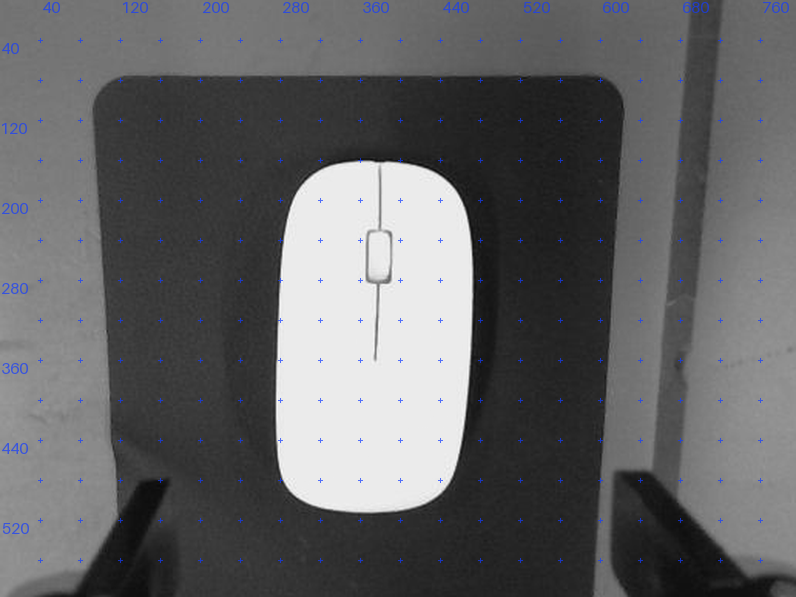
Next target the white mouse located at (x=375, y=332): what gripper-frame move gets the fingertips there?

Left 0.1 cm, up 2.3 cm, forward 5.7 cm

